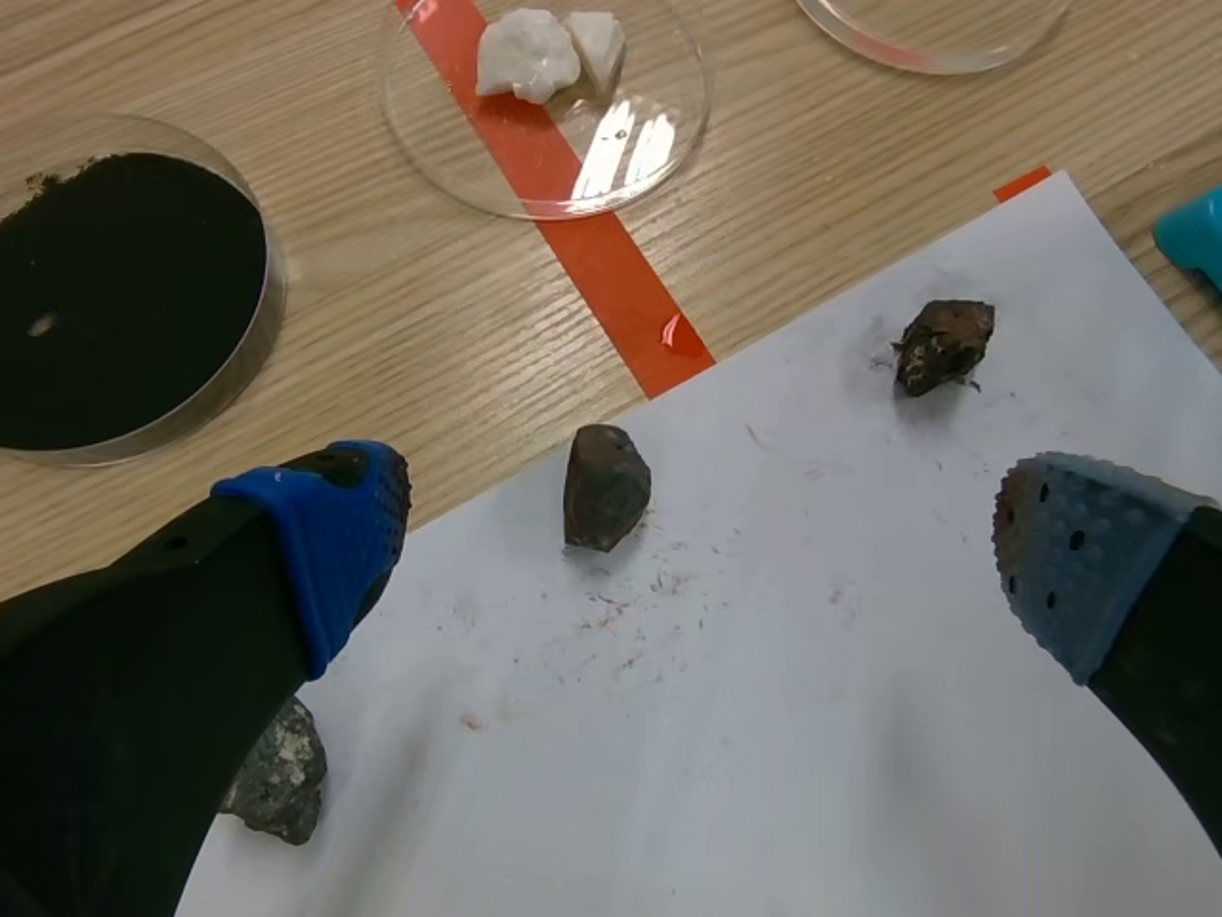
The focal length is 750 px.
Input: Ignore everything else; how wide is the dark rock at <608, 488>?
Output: ~18 mm
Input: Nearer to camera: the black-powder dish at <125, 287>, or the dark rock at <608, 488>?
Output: the dark rock
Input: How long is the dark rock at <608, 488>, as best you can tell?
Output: ~28 mm
